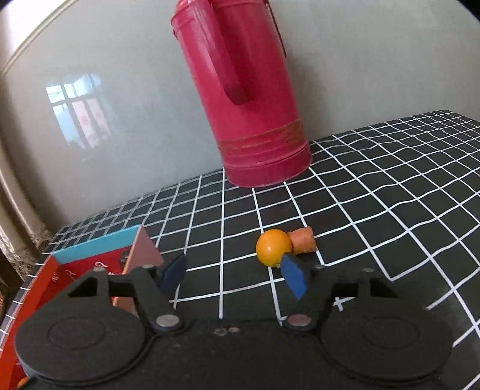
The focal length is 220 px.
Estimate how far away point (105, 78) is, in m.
0.358
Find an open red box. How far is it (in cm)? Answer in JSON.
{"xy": [99, 258], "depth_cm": 23.4}
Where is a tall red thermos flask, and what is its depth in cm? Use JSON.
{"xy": [249, 99], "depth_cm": 26.5}
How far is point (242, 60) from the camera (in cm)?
23.5
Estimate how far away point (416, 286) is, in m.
0.122
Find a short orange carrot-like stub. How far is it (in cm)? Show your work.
Location: (303, 241)
Edges: (299, 228), (306, 253)
Apparent size = sqrt((306 - 299)**2 + (253 - 228)**2) = 26 px
Actual size ~ 2.3 cm
Distance from the camera = focal length * actual size / apparent size = 220 * 2.3 / 26 = 19.5 cm
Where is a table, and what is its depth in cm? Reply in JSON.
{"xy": [390, 186], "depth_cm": 23.0}
